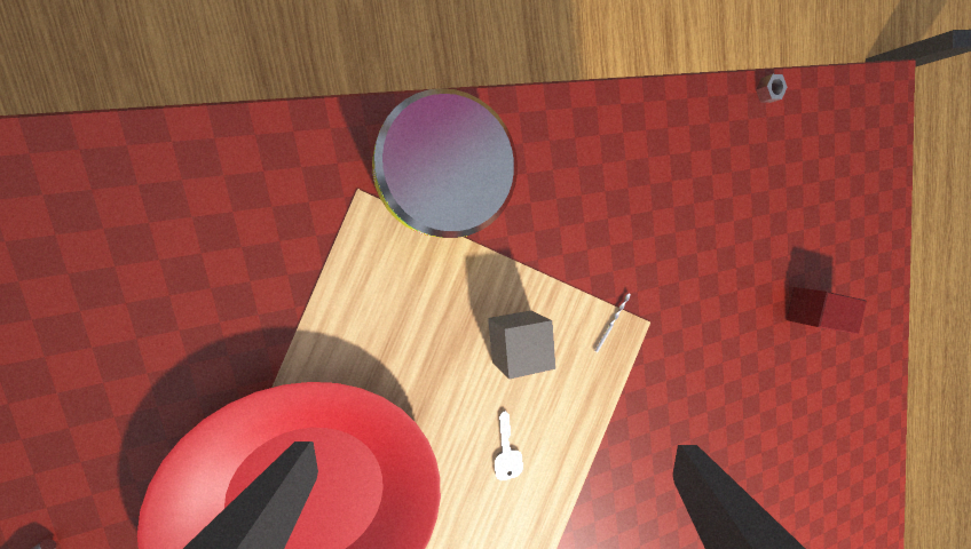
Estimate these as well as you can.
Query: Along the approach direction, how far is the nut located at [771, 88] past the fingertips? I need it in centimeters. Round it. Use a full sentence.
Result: The approach-axis offset between the TCP and the nut located at [771, 88] is 29cm.
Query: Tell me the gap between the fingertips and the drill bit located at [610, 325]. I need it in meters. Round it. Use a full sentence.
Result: The drill bit located at [610, 325] is located 0.24m from the end effector's fingertips.
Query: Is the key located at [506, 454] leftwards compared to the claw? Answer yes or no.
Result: No.
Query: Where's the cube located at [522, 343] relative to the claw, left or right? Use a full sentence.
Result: In this image, the cube located at [522, 343] sits on the gripper's right.
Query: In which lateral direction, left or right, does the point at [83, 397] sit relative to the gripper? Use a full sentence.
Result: Relative to the end effector, the point at [83, 397] falls on the left.
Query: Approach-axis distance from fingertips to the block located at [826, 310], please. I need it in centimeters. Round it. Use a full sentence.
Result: The approach depth from the fingertips to the block located at [826, 310] is about 25cm.
